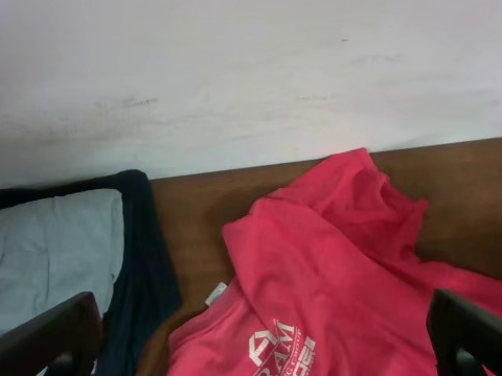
Looking at this photo, which direction (right or left) should the gripper shift to avoid the dark blue garment @ <145, 302>?
A: right
B: left
Answer: A: right
If the gripper wants to line up with the small white tag @ <218, 291>, which way should it move laterally?
A: right
B: left
Answer: B: left
